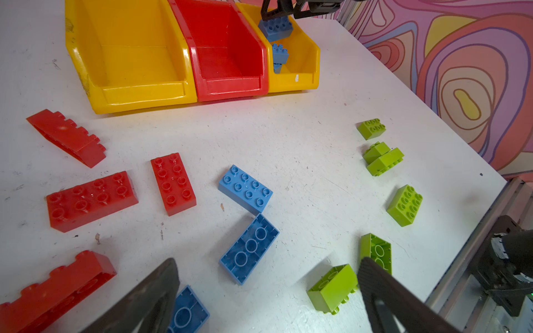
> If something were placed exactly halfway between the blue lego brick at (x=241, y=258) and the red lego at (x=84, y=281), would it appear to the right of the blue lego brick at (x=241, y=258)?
no
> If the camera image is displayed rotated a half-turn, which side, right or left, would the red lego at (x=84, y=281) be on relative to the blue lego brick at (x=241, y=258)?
right
